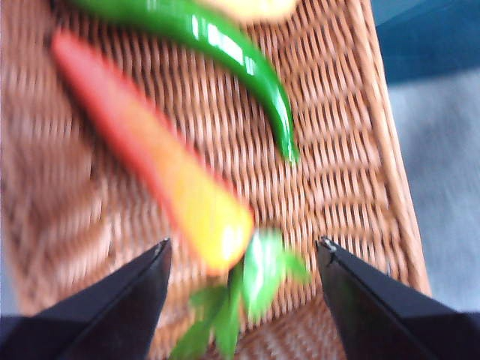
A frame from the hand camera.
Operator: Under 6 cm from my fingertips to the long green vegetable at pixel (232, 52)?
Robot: No.
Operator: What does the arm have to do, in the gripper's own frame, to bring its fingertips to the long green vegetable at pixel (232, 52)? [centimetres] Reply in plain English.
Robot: Measured from the fingertips in the gripper frame, the long green vegetable at pixel (232, 52) lies 0.7 cm left, 7.2 cm up and 9.4 cm forward.
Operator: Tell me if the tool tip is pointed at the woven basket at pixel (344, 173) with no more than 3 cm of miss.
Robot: No.
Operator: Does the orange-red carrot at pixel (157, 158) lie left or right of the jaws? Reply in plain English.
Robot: Relative to the gripper, the orange-red carrot at pixel (157, 158) is on the left.
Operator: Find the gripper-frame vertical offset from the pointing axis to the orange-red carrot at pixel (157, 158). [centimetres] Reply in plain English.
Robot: To bring the jaws onto the orange-red carrot at pixel (157, 158) vertically in the wrist view, the gripper should travel 2.1 cm up.
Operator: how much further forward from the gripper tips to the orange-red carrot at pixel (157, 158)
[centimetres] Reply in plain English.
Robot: Counting only the direction the gripper points, the orange-red carrot at pixel (157, 158) is ahead of the jaw tips by 5.3 cm.
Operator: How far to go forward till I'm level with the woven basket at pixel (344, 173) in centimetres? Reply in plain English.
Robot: The fingertips would draw level with the woven basket at pixel (344, 173) after a forward move of 8.8 cm.
